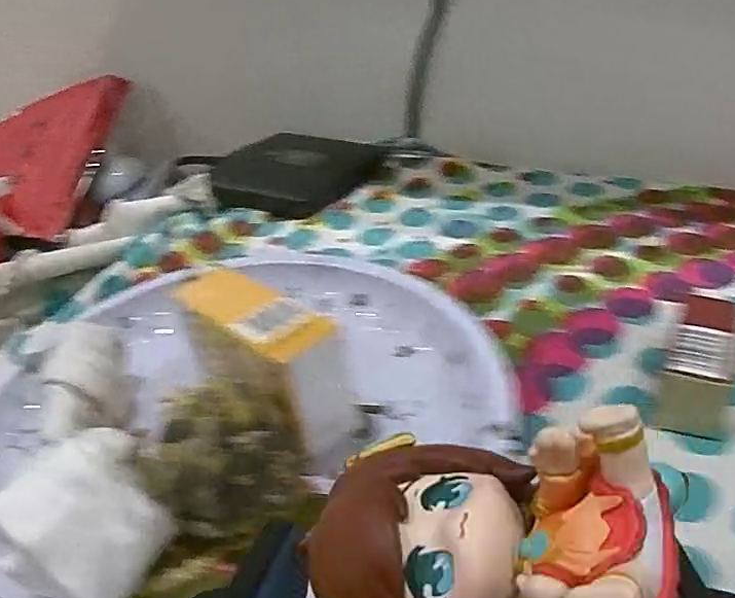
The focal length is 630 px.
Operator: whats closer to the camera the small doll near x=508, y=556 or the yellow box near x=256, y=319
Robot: The small doll
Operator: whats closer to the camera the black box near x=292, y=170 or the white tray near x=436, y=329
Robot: The white tray
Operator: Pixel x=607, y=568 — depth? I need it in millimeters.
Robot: 73 millimeters
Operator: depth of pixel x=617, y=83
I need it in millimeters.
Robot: 412 millimeters
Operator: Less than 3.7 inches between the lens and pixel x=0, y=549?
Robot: No
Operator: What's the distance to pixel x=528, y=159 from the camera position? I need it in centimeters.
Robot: 47.2 centimeters
